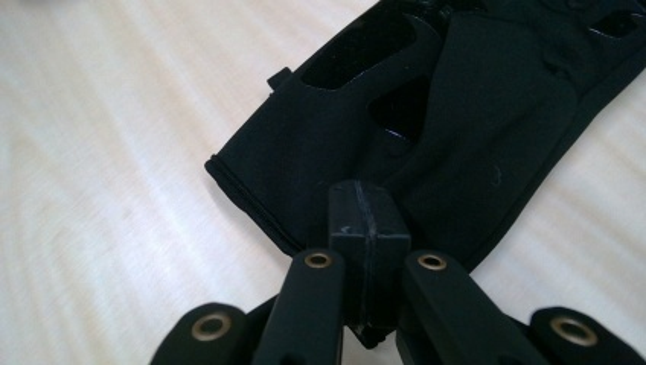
**Question:** Tell me the distance between the camera and the black glove at (465, 120).
a. 202 millimetres b. 116 millimetres
**Answer:** b

**Question:** Which of these two is further from the camera: the spot at pixel (107, 90), the spot at pixel (319, 174)?
a. the spot at pixel (319, 174) b. the spot at pixel (107, 90)
**Answer:** b

**Question:** quick check: the spot at pixel (535, 336) or the spot at pixel (96, 81) closer to cam?
a. the spot at pixel (96, 81) b. the spot at pixel (535, 336)
**Answer:** b

**Question:** i need the depth for the spot at pixel (613, 82)
a. 172 millimetres b. 118 millimetres
**Answer:** b

**Question:** Camera-to-spot at pixel (253, 41) range?
a. 162 millimetres b. 38 millimetres c. 79 millimetres
**Answer:** a

**Question:** depth from camera for the spot at pixel (172, 282)
a. 56 millimetres b. 25 millimetres c. 123 millimetres
**Answer:** c

**Question:** Can you estimate how far the black glove at (465, 120) is from the spot at pixel (535, 336)?
a. 79 millimetres b. 140 millimetres
**Answer:** a

